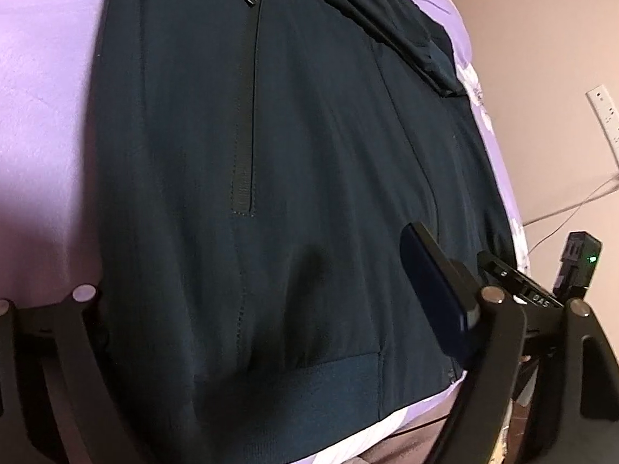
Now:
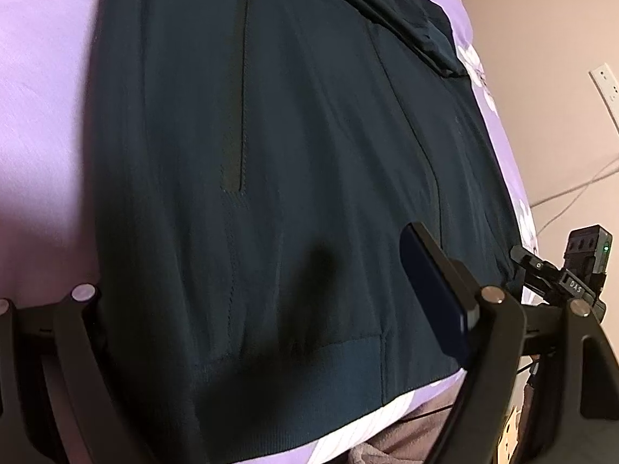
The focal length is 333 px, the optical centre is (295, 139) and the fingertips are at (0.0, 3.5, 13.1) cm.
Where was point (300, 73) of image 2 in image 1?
[309, 93]
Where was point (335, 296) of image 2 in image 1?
[338, 309]
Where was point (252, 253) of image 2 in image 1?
[262, 267]
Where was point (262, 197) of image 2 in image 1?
[272, 214]
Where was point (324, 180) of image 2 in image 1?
[330, 198]
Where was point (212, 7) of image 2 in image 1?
[225, 23]
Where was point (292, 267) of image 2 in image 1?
[298, 282]
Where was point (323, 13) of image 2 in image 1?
[329, 31]
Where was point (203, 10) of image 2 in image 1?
[216, 26]
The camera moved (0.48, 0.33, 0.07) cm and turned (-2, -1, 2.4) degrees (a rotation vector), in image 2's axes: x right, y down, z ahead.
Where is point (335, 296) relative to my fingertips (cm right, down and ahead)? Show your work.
Same point in image 1: (338, 309)
Lens distortion: too large to triangulate
Depth by eye ≈ 13.3 cm
Right of the camera ≈ 1.7 cm
Down from the camera ≈ 6.8 cm
From the fingertips = (right, down, depth) - fingertips = (1.7, 6.8, 13.3) - (0.0, 3.5, 13.1) = (1.7, 3.3, 0.2) cm
Between the fingers? no
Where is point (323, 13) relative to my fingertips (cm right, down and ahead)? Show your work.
Same point in image 1: (329, 31)
Lens distortion: small
Without the rotation = (329, 31) rotated by (2, 1, -2.4) degrees = (330, 16)
Shift in x = 330 - 323 = 7 px, too small to triangulate
Depth by eye ≈ 25.8 cm
Right of the camera ≈ 2.3 cm
Down from the camera ≈ -10.2 cm
From the fingertips = (right, down, depth) - fingertips = (2.3, -10.2, 25.8) - (0.0, 3.5, 13.1) = (2.3, -13.7, 12.7) cm
Between the fingers? no
